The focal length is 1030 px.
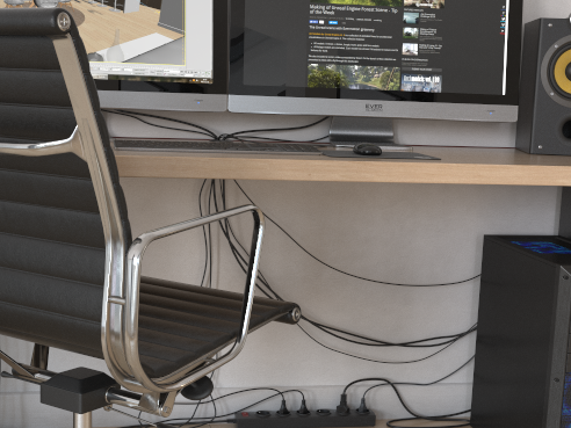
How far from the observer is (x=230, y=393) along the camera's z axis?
105 inches

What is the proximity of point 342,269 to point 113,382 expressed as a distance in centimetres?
97

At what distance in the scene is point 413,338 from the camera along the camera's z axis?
2800 millimetres

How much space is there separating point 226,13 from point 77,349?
105 cm

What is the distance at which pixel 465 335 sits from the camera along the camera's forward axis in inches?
111

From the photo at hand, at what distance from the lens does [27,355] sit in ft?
8.55

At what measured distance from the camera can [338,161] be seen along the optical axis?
6.83 ft

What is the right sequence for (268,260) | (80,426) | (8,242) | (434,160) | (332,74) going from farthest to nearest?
(268,260), (332,74), (434,160), (80,426), (8,242)

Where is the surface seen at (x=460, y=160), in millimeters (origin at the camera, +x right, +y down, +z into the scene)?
(376, -114, 2222)

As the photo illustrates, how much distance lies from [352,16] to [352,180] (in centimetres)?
58

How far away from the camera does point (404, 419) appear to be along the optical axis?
2796 mm

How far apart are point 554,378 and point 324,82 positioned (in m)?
0.88

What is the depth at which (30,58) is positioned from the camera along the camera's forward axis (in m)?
1.58

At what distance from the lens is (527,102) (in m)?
2.61

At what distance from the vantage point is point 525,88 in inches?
105

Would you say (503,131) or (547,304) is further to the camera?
(503,131)

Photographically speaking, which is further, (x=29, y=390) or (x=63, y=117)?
(x=29, y=390)

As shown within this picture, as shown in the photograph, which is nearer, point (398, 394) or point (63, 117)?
point (63, 117)

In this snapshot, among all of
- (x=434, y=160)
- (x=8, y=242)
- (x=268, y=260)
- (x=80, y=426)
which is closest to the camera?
(x=8, y=242)

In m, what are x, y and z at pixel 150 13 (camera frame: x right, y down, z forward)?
(-0.31, -0.46, 2.42)

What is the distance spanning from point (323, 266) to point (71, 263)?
113 cm

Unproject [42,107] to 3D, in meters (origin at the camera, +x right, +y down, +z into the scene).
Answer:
(-0.38, -0.17, 1.62)

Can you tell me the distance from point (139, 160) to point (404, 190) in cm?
95
